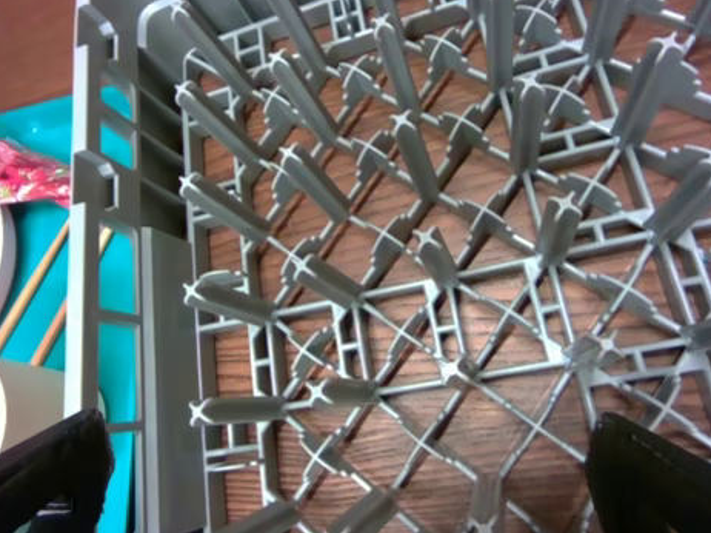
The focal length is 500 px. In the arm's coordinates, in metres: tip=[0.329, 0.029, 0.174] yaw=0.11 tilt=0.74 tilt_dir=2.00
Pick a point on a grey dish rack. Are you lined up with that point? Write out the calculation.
Grey dish rack: at (474, 210)
Where the gripper would land if lowered vertically: (438, 409)
Offset right in the picture: about 0.023 m
Offset up in the picture: about 0.101 m
Picture right, in the arm's axes = (cos(yaw), sin(yaw)) = (cos(0.11), sin(0.11)) = (0.994, 0.110)
Picture up, in the arm's axes = (-sin(yaw), cos(yaw)) = (-0.110, 0.994)
Move = offset right * picture right + offset up * picture up = 0.023 * (0.994, 0.110) + 0.101 * (-0.110, 0.994) = (0.012, 0.103) m
Goal = tip + move = (0.329, 0.029) + (0.012, 0.103) = (0.341, 0.132) m
Distance to move = sqrt(0.012^2 + 0.103^2) = 0.104 m
Lined up (within 0.02 m)? 0.104 >= 0.02, so no
